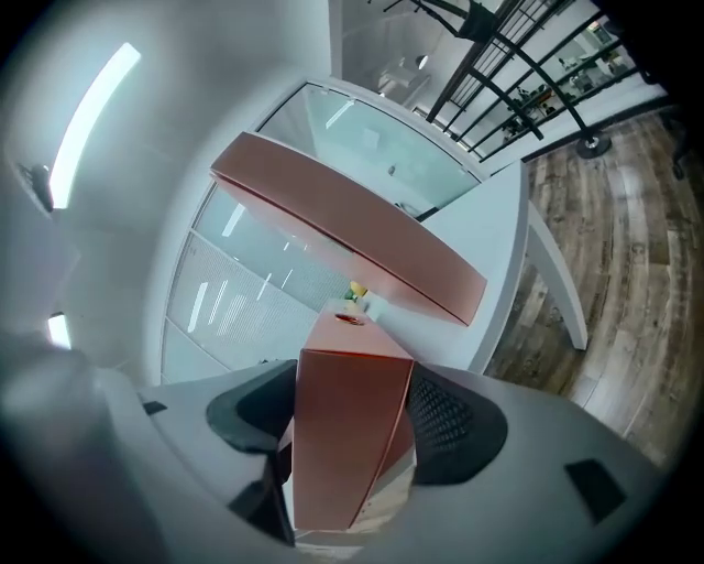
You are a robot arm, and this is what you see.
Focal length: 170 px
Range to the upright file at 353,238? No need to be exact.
approximately 14 centimetres
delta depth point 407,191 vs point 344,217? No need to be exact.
approximately 221 centimetres
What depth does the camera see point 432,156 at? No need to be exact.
approximately 148 centimetres
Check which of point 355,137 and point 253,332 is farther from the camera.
point 355,137
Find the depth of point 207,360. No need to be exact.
approximately 140 centimetres
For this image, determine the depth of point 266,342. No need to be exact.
approximately 140 centimetres
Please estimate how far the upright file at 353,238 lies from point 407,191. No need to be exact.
approximately 275 centimetres
